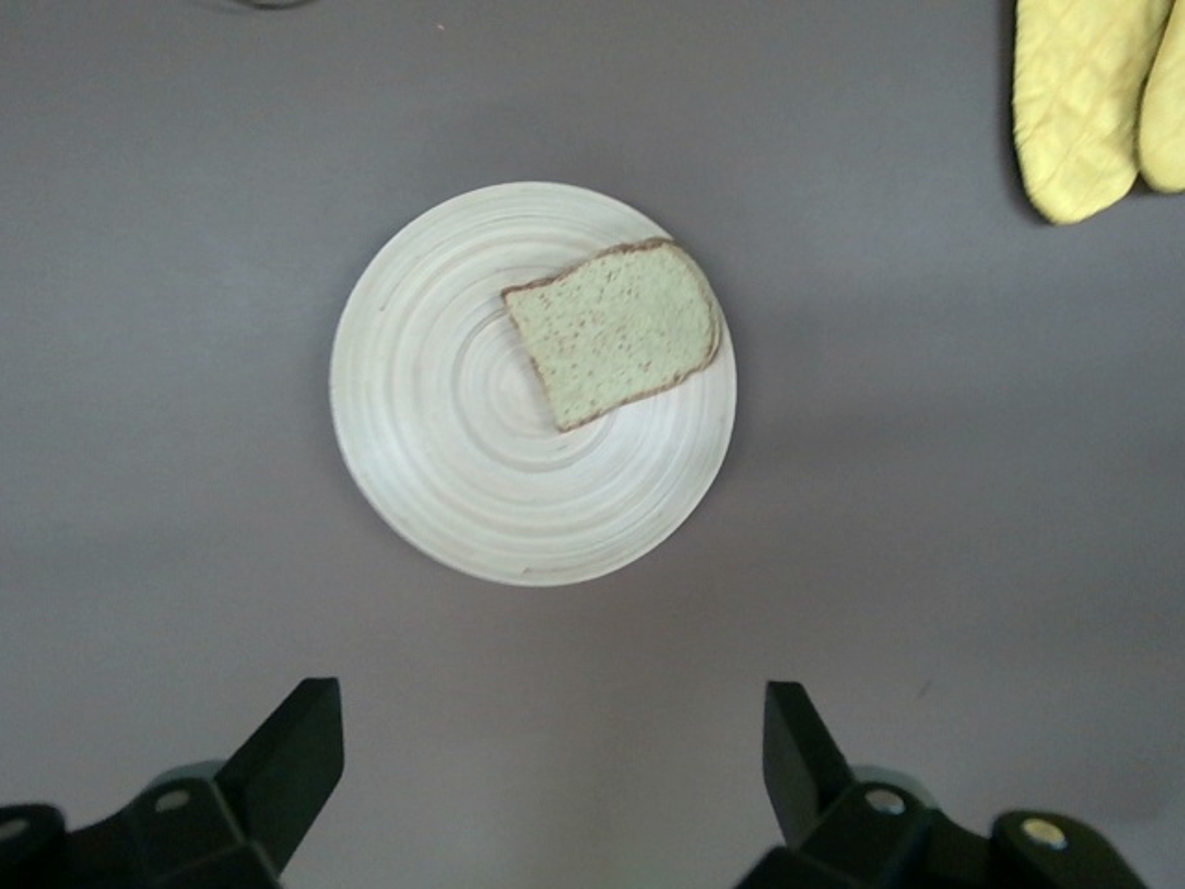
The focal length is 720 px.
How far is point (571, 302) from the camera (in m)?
0.530
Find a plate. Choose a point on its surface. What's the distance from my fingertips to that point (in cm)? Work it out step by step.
Where the fingertips would meet: at (553, 723), depth ≈ 16.4 cm
Plate: at (450, 443), depth ≈ 56.8 cm
Forward = object depth - fingertip depth = 56.8 - 16.4 = 40.4 cm
Right of the fingertips ≈ -10.6 cm
Down from the fingertips ≈ -6.9 cm
Total distance = sqrt(forward^2 + right^2 + down^2) = sqrt(40.4^2 + (-10.6)^2 + (-6.9)^2) = 42.3 cm
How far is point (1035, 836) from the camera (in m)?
0.095
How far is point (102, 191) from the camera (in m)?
0.525
